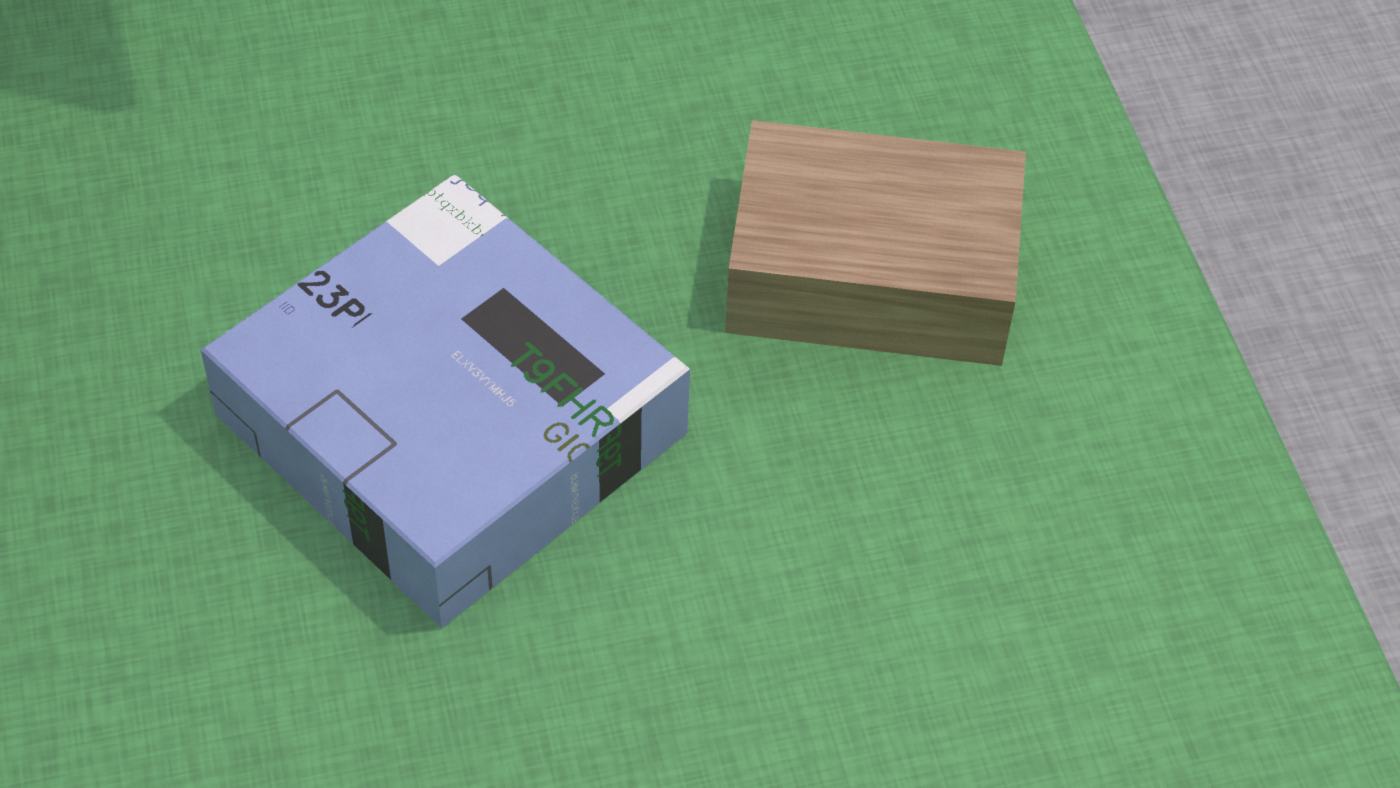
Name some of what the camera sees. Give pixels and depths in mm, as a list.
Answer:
- box [448,396]: 588 mm

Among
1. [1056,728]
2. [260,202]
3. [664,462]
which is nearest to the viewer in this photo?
[1056,728]

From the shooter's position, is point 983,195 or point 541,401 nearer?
point 541,401

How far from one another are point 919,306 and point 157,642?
0.204 meters

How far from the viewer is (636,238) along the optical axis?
656 mm

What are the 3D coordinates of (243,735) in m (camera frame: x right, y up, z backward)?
(-0.105, -0.079, -0.566)

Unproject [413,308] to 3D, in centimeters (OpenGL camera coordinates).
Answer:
(-7.1, 2.1, -60.3)

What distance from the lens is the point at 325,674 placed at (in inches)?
22.66

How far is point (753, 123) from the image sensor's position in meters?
0.645

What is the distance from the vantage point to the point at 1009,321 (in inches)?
24.36

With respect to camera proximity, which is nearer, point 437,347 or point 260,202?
point 437,347

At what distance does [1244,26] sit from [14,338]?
1290mm

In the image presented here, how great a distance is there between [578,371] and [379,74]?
0.460 feet

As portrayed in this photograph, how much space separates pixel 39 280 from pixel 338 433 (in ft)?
0.372

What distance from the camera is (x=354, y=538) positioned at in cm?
59.2

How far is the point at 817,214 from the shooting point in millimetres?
627

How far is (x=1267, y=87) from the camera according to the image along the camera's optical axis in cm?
172.7

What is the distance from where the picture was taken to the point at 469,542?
56.6 cm
